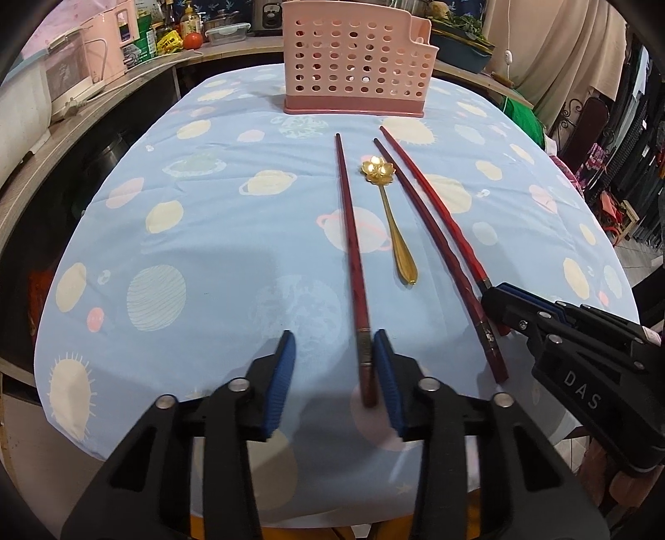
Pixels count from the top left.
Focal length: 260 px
The spot at (x=198, y=147) sits 0.220 meters from the camera.
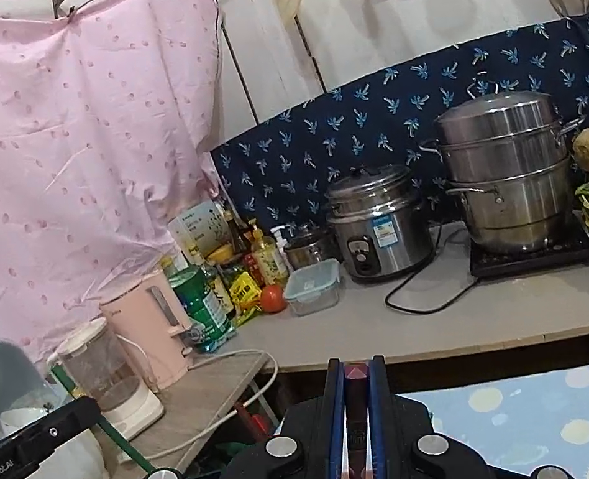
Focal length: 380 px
The spot at (x=188, y=95) sits 1.250 meters from the camera.
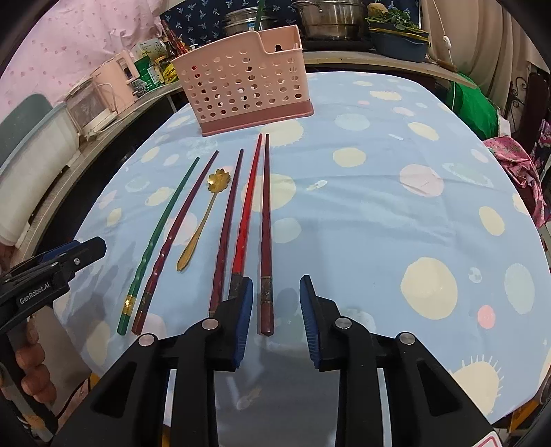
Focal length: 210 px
The spot at (x=308, y=199) sits 0.183 meters from the camera.
